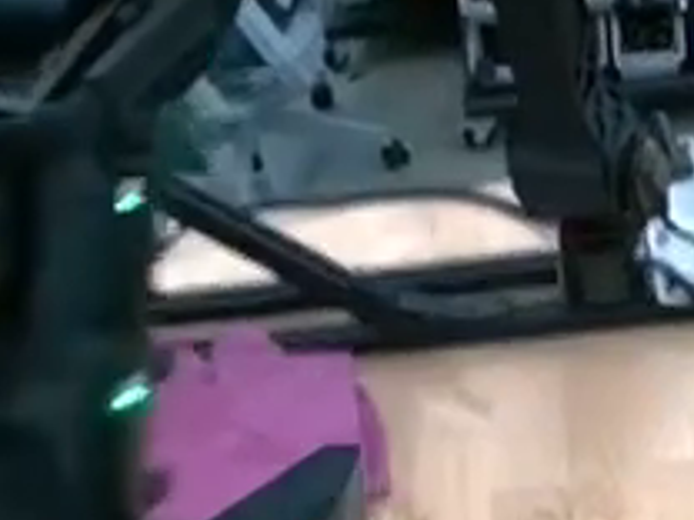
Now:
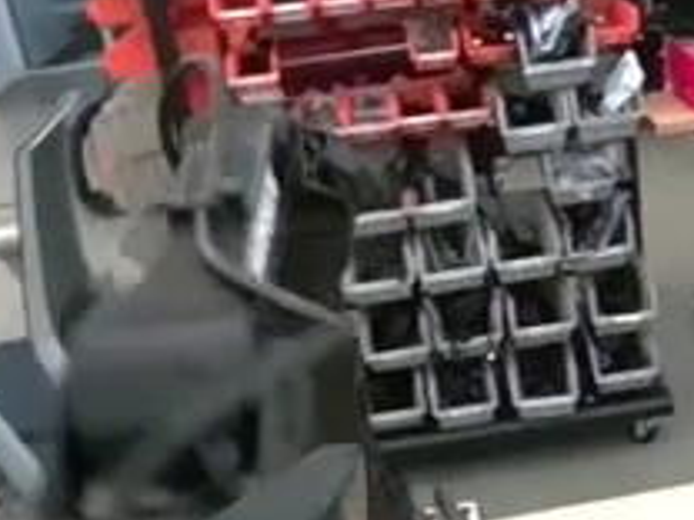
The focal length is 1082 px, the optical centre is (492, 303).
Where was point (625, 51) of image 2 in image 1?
out of view
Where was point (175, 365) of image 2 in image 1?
moved
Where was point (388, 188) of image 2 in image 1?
out of view
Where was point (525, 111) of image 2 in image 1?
out of view
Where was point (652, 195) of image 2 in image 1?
out of view
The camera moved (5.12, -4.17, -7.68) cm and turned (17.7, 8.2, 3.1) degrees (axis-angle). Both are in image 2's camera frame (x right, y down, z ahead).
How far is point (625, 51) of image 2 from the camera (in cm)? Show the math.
Match in image 1: out of view, so can't triangulate
Depth by eye ≈ 233.9 cm
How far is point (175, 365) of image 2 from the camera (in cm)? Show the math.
Match in image 1: it moved, so can't triangulate
Depth by eye ≈ 35.3 cm
